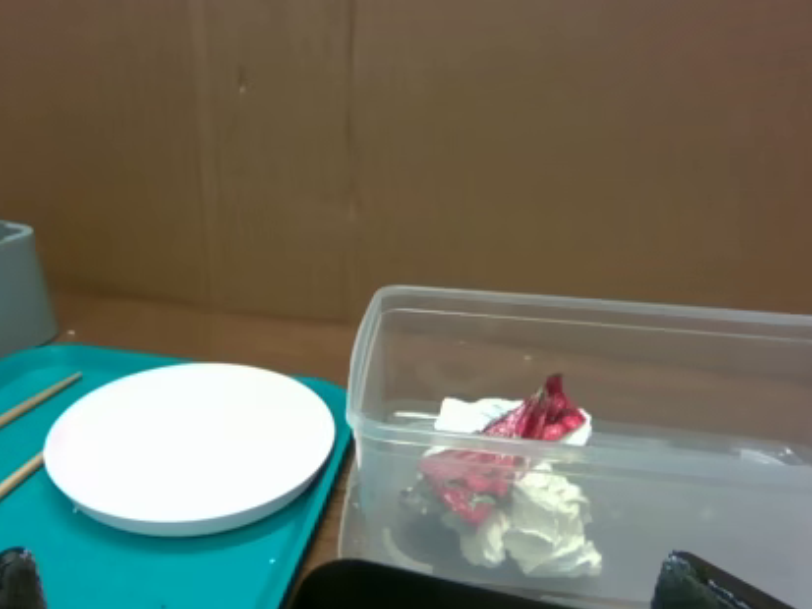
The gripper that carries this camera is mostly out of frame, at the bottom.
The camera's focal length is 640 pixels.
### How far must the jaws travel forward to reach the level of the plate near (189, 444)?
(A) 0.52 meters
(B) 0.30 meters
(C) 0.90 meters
(B) 0.30 meters

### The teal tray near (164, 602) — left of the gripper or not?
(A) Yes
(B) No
(A) Yes

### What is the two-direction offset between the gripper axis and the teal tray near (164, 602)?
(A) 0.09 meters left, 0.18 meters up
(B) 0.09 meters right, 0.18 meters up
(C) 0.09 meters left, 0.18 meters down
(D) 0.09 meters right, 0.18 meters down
(C) 0.09 meters left, 0.18 meters down

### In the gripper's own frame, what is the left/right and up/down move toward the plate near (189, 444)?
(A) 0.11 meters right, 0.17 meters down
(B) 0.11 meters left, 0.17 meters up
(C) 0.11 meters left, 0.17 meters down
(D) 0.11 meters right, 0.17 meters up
(C) 0.11 meters left, 0.17 meters down

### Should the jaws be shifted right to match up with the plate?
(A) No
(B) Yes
(A) No

